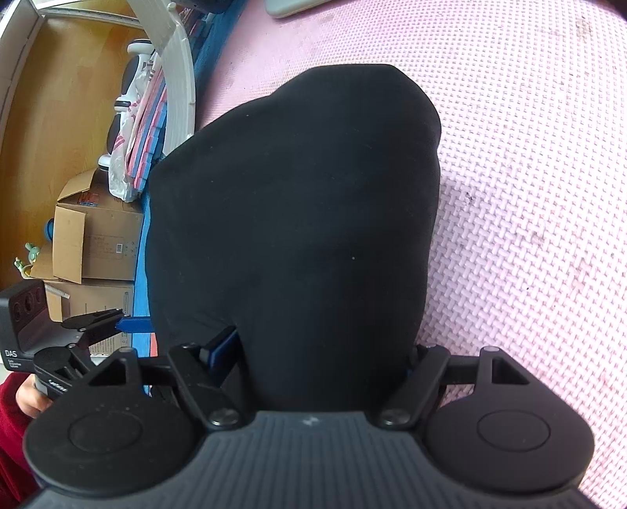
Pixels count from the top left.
How far does the camera sit from the surface at (x=135, y=96)? Reply in plain English.

The depth at the surface at (x=135, y=96) is 71.9 cm.

Quick one: depth of the surface at (x=407, y=235)? Reply in plain English.

From where the picture was taken, the surface at (x=407, y=235) is about 8.8 cm away.

Distance between the surface at (x=538, y=204) and the surface at (x=135, y=96) please
Reply in plain English.

As the crow flies, the surface at (x=538, y=204) to the surface at (x=135, y=96) is 109.6 cm.

Could you estimate how far the surface at (x=486, y=292) is from the camera? Reply in plain English.

The surface at (x=486, y=292) has a depth from the camera of 12.7 cm.

Measure the surface at (x=540, y=302) to the surface at (x=486, y=292), straight line. Reply in plain English.

The actual distance between the surface at (x=540, y=302) and the surface at (x=486, y=292) is close to 2.9 cm.

Need depth of the surface at (x=359, y=38) from the camera. Reply in plain English.

The depth at the surface at (x=359, y=38) is 19.9 cm.

